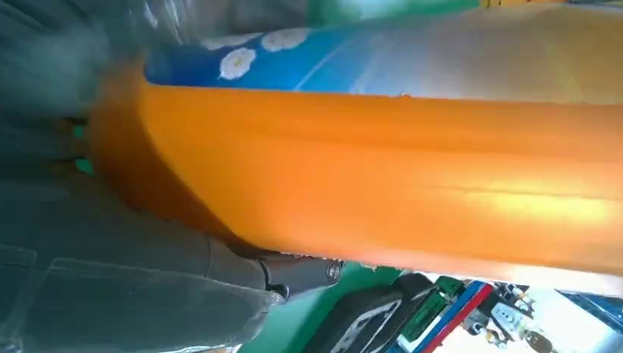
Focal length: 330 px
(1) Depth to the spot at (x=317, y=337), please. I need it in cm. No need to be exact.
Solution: The spot at (x=317, y=337) sits about 60 cm away.
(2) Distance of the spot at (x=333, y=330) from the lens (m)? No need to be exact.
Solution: It's roughly 0.58 m from the lens.
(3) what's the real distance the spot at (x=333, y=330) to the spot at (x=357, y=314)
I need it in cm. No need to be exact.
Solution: 5 cm
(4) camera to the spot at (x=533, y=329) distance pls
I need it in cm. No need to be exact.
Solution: Roughly 334 cm.
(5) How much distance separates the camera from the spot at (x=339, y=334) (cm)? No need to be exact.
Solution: 57 cm from the camera.
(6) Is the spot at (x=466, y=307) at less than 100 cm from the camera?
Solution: no
